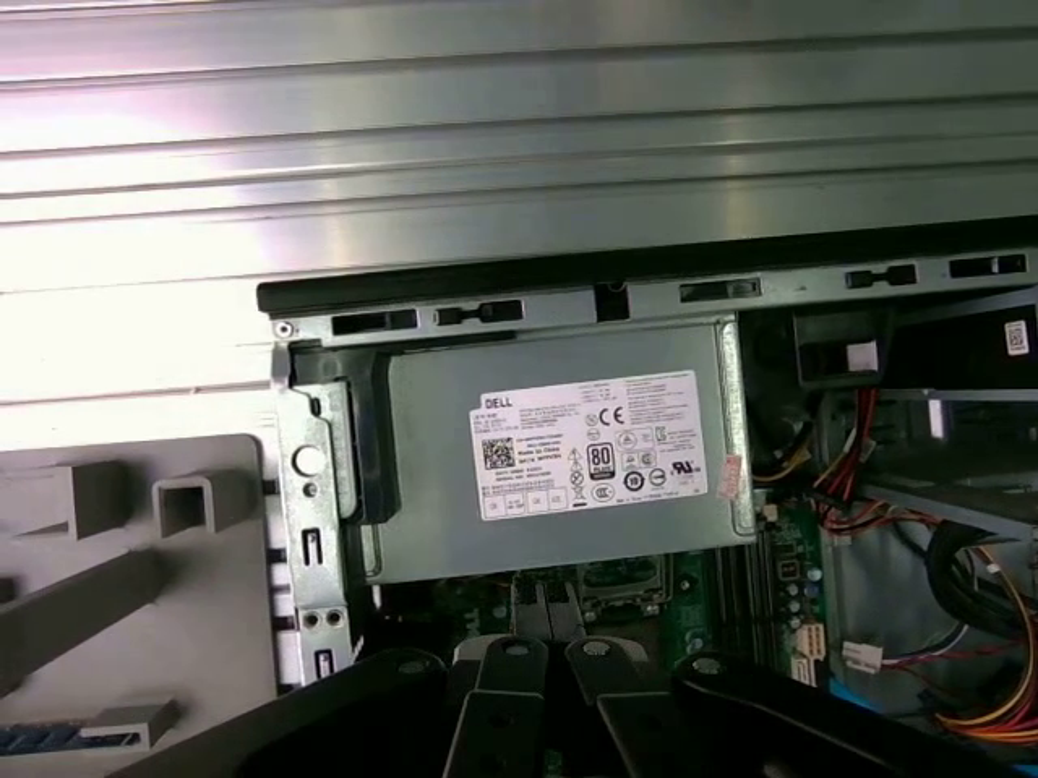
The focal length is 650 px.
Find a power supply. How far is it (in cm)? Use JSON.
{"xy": [568, 470], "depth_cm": 21.7}
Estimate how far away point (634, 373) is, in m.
0.217
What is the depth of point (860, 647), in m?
0.364
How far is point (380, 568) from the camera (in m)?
0.215
